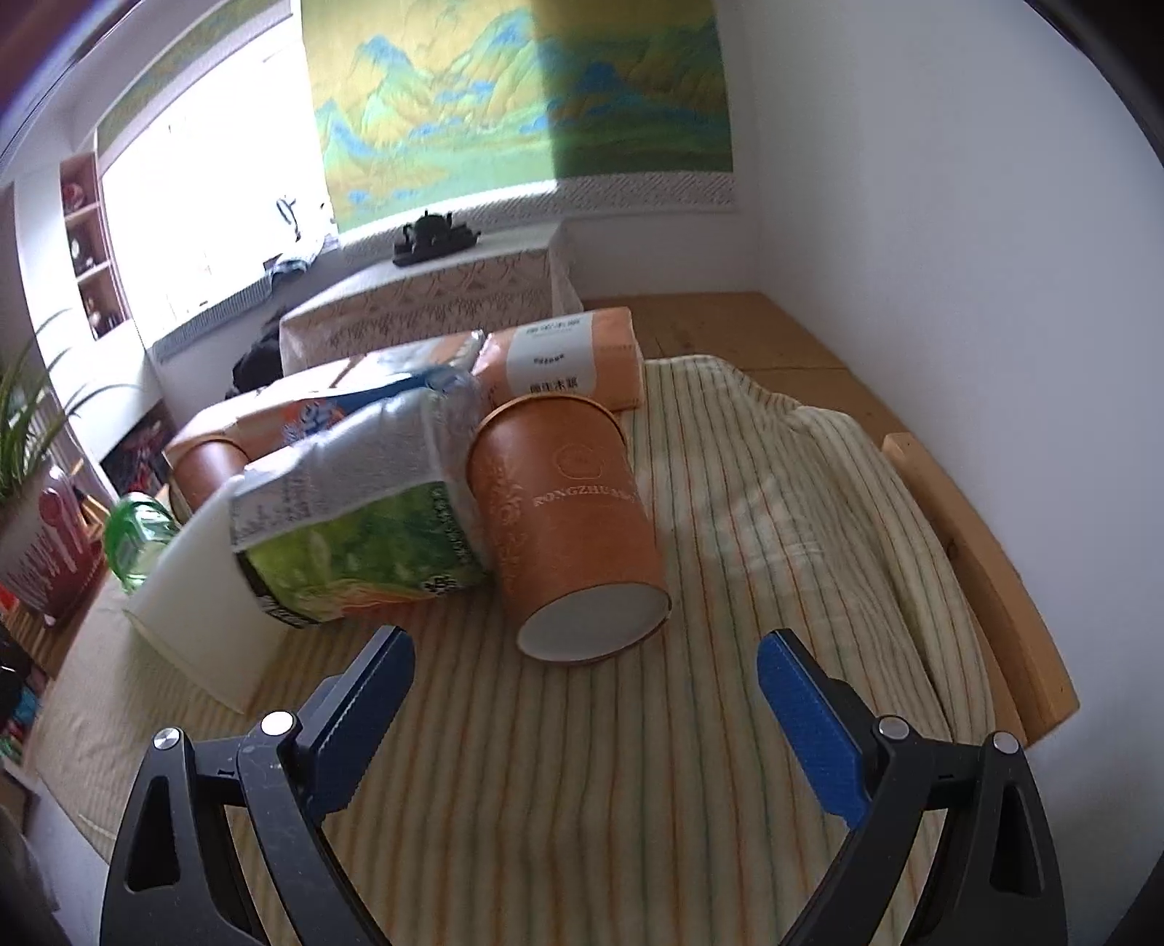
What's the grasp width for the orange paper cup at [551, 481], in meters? 0.053m
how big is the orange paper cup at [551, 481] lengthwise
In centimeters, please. 10.5cm
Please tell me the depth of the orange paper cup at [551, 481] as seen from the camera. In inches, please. 5.9in
